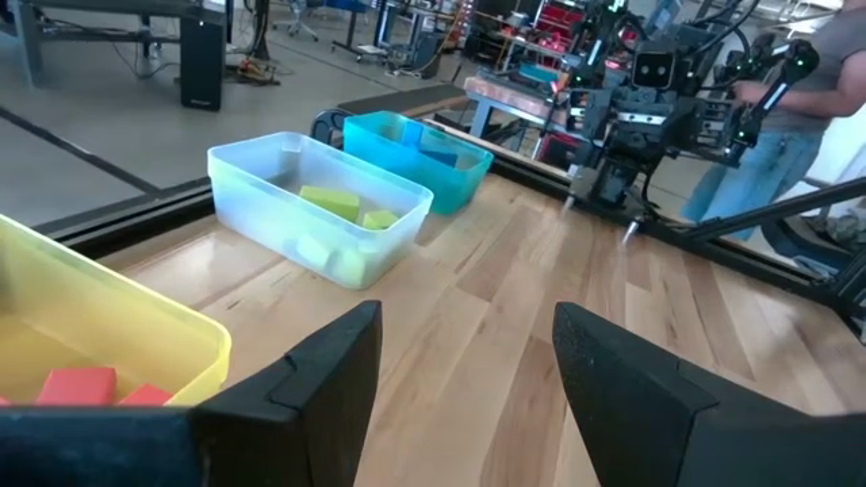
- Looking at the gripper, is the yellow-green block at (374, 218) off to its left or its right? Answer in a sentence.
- To reach the yellow-green block at (374, 218), the hand has to go left.
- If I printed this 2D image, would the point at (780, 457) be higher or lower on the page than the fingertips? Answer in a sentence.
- In the 2D image, the point at (780, 457) appears lower than the fingertips.
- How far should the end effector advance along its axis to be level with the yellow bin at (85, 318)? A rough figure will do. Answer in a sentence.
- Moving straight along its axis, the tool tip reaches the level of the yellow bin after 13 cm.
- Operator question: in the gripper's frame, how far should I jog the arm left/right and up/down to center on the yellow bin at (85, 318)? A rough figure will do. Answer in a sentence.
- The alignment correction needed for the yellow bin at (85, 318) in the end effector's frame is 21 cm to the left and 7 cm down.
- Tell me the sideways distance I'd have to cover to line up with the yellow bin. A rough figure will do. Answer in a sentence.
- The left/right gap between the gripper fingers and the yellow bin measures 21 cm to the left.
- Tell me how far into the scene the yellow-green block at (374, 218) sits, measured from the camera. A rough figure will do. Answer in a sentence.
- The estimated depth of the yellow-green block at (374, 218) from the camera is 44 cm.
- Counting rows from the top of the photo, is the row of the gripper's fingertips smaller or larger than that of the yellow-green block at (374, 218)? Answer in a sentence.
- The row number is larger for the gripper's fingertips.
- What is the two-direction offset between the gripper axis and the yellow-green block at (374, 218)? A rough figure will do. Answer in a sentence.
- The in-plane displacement from the gripper axis to the yellow-green block at (374, 218) amounts to 7 cm to the left and 7 cm down.
